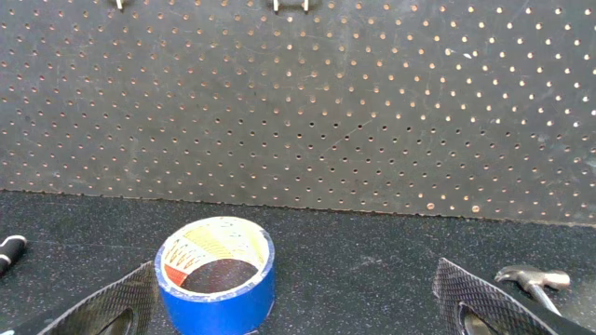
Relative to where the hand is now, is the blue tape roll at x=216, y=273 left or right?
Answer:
left
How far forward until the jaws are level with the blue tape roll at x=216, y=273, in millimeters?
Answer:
130
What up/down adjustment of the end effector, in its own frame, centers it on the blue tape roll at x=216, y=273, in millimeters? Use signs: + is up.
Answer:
-145
